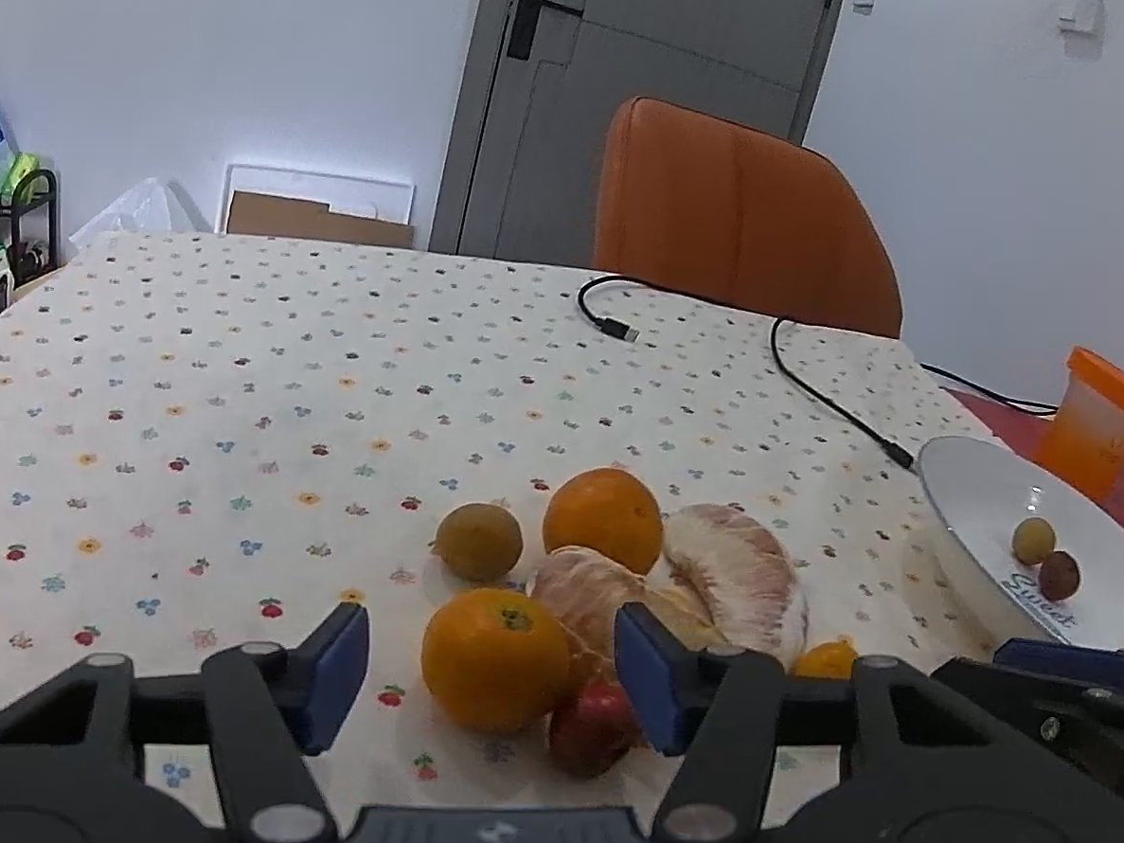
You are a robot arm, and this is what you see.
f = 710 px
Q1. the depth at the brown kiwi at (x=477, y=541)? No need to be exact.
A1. 22 centimetres

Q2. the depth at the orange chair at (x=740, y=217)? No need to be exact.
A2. 72 centimetres

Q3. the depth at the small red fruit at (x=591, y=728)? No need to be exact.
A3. 17 centimetres

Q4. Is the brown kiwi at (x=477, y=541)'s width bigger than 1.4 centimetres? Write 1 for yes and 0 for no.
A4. 1

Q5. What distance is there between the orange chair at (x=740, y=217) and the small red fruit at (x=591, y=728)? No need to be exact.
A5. 69 centimetres

